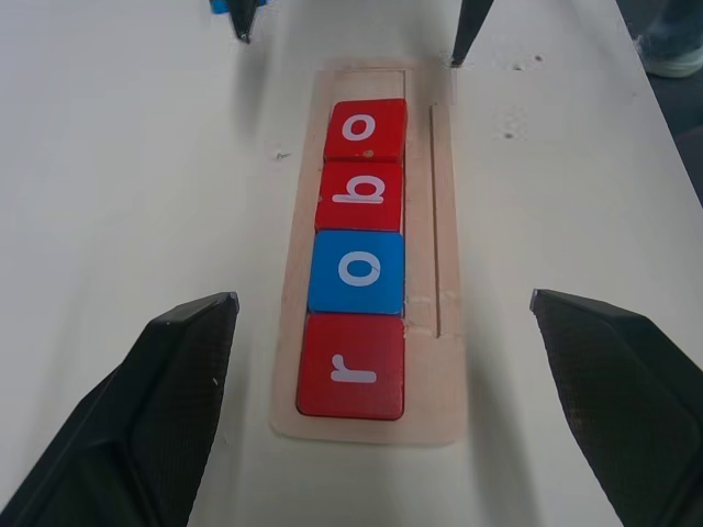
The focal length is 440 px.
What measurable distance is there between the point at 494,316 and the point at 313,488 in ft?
0.233

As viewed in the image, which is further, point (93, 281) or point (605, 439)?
point (93, 281)

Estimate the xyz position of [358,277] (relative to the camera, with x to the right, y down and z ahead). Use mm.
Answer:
(2, 3, 128)

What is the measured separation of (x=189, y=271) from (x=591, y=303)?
0.394 ft

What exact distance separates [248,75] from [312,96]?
0.034m

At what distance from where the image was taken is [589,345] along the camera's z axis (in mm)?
80

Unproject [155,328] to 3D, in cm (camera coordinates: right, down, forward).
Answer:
(-3.4, 1.1, 7.5)

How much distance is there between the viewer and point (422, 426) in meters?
0.115

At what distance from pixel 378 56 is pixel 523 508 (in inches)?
6.95

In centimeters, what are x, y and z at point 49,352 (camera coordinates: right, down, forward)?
(-9.8, 2.8, 13.8)

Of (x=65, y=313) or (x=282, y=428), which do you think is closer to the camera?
(x=282, y=428)

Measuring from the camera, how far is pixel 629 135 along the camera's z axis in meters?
0.164

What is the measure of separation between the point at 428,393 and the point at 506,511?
34mm

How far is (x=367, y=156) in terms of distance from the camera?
0.489 feet

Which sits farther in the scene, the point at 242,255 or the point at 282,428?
the point at 242,255

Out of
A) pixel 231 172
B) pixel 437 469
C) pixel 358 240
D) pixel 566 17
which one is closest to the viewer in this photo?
pixel 437 469

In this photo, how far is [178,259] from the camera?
0.491 ft

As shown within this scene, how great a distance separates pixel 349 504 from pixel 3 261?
14.9cm

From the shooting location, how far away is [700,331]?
0.125 metres

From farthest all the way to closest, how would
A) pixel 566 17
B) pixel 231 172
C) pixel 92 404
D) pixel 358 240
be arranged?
pixel 566 17 > pixel 231 172 > pixel 358 240 > pixel 92 404

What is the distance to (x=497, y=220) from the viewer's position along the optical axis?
0.484 feet

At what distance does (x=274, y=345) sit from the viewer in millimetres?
131

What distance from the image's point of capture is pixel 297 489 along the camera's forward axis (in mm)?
113
